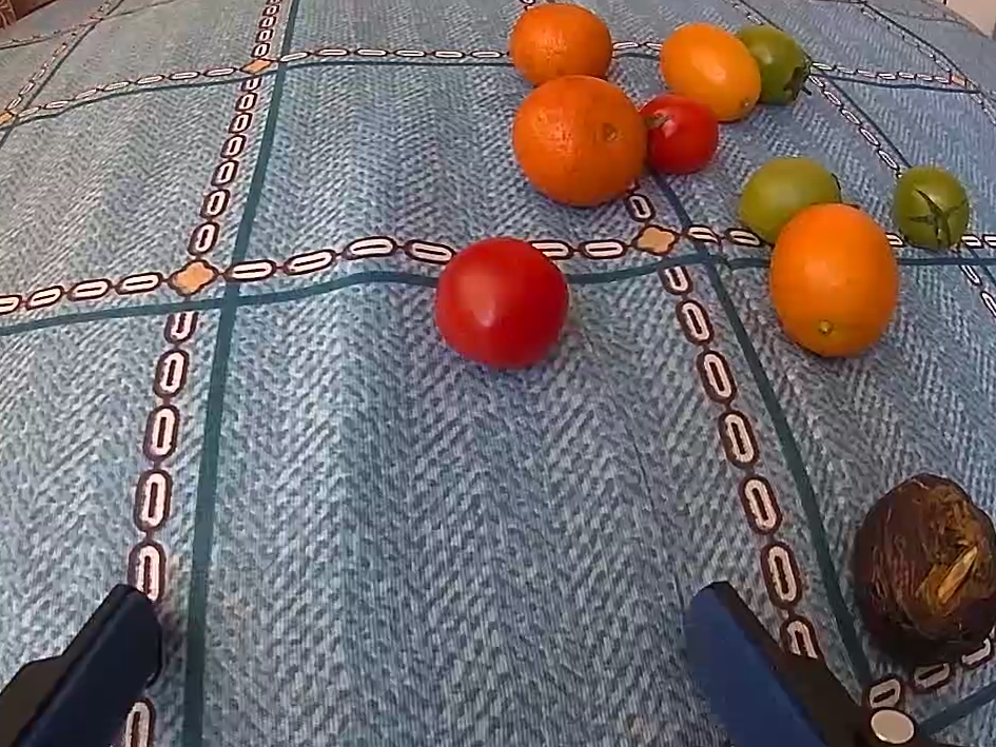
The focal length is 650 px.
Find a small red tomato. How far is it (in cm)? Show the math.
Location: (503, 301)
Endpoints: (439, 281), (563, 322)
Size in pixels = √((563 - 439)² + (322 - 281)²) = 131 px
Real size ≈ 2.7 cm
Depth = focal length · real size / size in pixels = 650 · 2.7 / 131 = 13.4 cm
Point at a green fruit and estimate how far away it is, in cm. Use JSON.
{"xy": [783, 188], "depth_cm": 15.1}
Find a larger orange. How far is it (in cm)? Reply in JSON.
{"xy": [831, 269], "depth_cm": 12.5}
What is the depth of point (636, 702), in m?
0.100
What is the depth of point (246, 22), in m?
0.266
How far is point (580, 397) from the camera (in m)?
0.138
